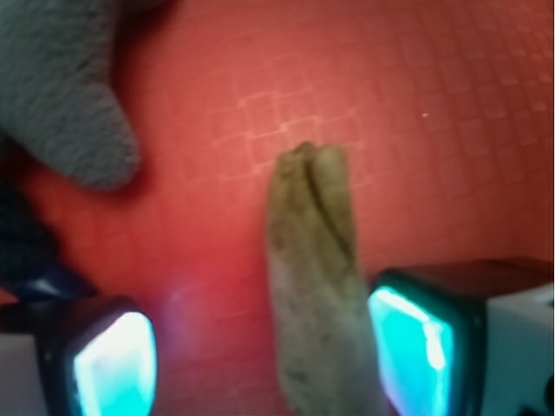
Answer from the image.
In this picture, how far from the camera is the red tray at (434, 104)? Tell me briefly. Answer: Roughly 0.07 metres from the viewpoint.
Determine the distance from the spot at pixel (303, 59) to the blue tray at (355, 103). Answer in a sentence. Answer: I don't see any blue tray in this image.
